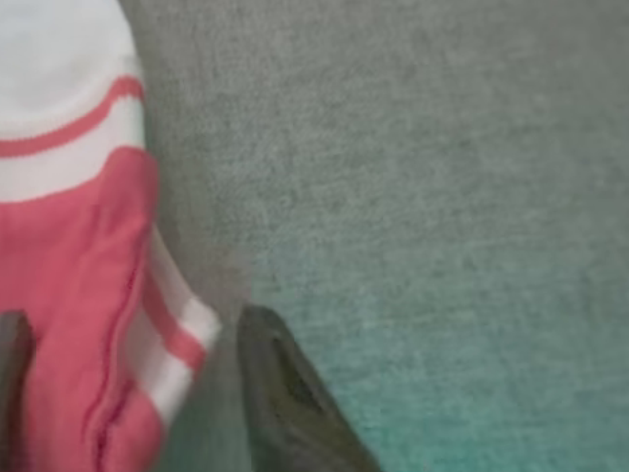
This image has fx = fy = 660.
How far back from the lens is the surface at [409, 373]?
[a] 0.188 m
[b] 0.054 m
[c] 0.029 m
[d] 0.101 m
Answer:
[d] 0.101 m
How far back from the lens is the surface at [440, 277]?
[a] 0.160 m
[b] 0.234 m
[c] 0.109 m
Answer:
[c] 0.109 m
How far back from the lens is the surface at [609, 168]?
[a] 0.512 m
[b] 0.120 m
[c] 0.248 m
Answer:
[b] 0.120 m
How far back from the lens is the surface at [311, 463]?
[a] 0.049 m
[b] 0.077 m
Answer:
[b] 0.077 m
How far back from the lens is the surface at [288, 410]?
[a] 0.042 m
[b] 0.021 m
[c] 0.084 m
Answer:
[c] 0.084 m
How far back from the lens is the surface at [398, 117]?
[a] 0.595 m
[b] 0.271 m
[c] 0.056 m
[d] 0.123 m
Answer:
[d] 0.123 m
